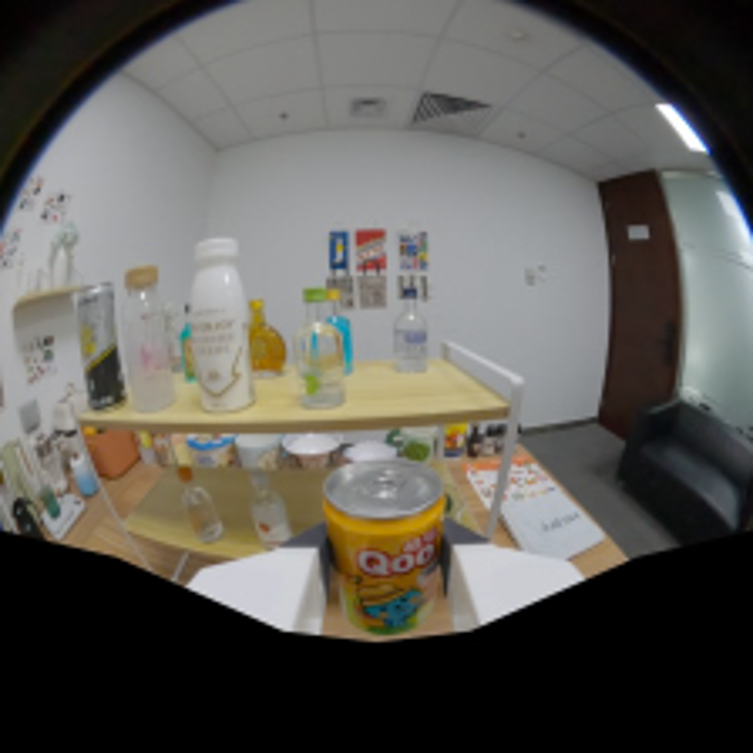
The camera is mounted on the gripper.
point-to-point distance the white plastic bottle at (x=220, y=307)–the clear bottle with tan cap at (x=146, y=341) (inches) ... 3.7
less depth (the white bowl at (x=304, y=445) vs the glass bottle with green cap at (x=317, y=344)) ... glass bottle with green cap
